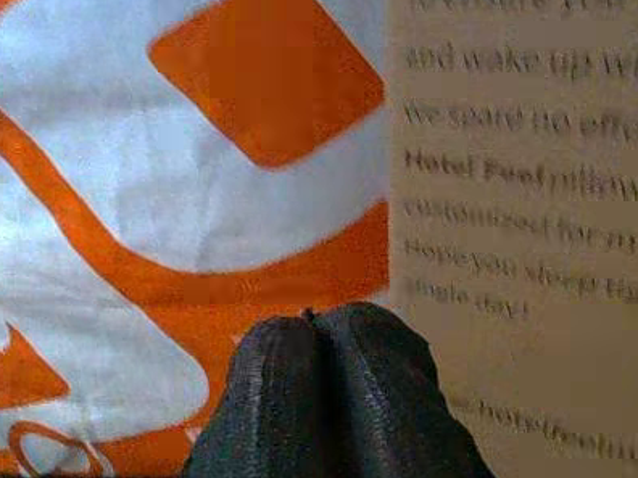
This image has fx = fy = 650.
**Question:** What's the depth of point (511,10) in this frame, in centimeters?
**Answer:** ~15.3 cm

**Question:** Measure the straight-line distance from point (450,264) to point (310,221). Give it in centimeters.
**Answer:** ~5.8 cm

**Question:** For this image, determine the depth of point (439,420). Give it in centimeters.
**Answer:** ~6.9 cm

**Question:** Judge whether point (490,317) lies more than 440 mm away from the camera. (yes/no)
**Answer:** No

